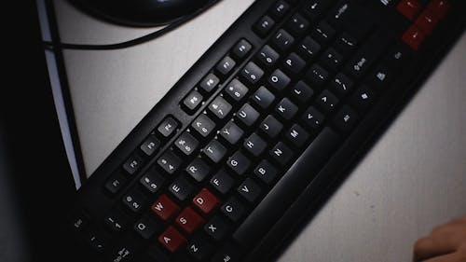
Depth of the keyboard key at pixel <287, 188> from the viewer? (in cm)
59.4cm

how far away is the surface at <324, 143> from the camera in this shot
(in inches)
23.7in

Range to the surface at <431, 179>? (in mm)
623mm

